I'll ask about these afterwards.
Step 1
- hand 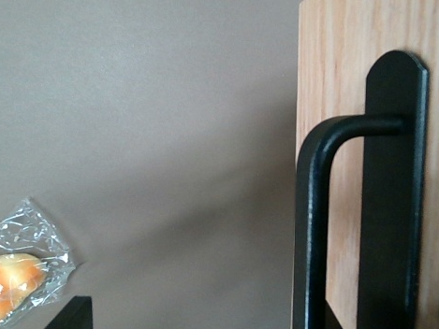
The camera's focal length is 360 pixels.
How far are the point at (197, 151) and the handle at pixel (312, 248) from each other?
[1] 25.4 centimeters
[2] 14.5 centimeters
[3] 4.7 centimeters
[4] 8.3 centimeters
[1] 25.4 centimeters
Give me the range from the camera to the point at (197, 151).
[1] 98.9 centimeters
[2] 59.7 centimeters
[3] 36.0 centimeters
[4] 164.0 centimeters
[3] 36.0 centimeters
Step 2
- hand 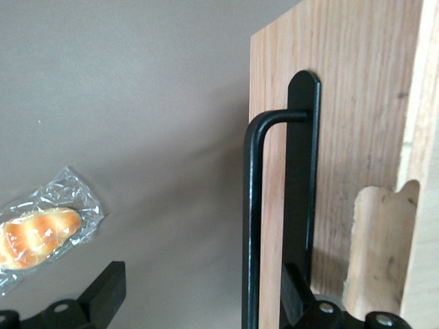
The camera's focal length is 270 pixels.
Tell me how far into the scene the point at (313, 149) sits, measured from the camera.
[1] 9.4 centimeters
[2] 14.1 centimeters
[2] 14.1 centimeters
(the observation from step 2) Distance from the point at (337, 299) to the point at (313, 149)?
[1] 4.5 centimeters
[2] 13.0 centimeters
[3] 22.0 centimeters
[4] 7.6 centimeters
[4] 7.6 centimeters
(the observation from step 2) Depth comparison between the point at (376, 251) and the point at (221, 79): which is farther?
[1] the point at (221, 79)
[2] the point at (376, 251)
[1] the point at (221, 79)
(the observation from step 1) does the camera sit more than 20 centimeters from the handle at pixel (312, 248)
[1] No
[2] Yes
[1] No
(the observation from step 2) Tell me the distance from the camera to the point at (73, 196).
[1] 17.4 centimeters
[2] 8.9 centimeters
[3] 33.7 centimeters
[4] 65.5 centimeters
[3] 33.7 centimeters
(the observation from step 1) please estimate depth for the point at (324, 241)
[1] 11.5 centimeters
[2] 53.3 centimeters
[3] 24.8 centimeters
[1] 11.5 centimeters
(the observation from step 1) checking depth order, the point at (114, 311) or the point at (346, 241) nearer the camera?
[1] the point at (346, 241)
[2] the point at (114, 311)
[1] the point at (346, 241)
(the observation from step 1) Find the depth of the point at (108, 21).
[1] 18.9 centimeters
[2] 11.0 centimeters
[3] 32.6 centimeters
[3] 32.6 centimeters
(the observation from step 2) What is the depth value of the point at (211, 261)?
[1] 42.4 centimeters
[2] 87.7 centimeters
[1] 42.4 centimeters
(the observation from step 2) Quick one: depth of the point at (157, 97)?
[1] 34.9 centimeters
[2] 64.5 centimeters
[1] 34.9 centimeters
